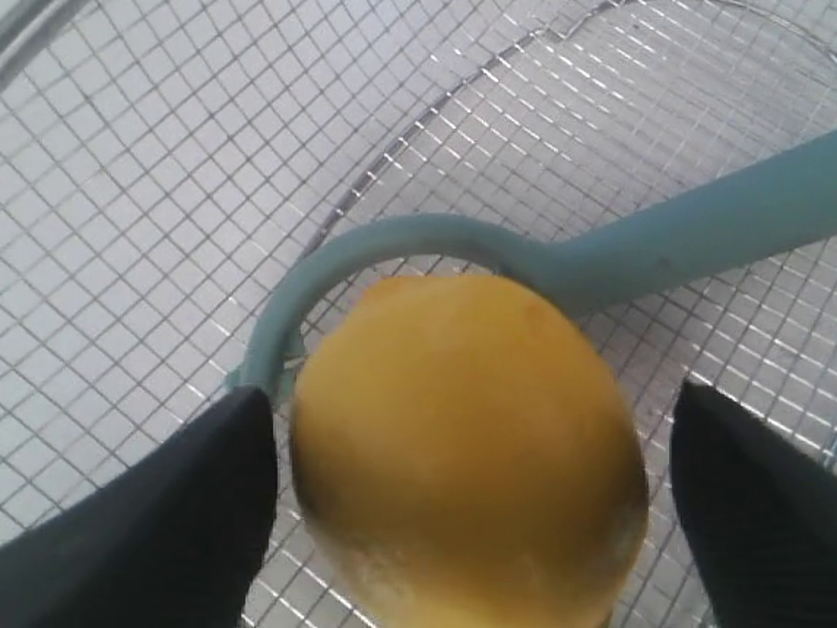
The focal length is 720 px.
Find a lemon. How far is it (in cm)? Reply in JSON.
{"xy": [469, 466], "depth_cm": 9.2}
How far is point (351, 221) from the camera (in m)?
0.18
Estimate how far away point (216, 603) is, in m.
0.10
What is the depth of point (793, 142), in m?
0.20
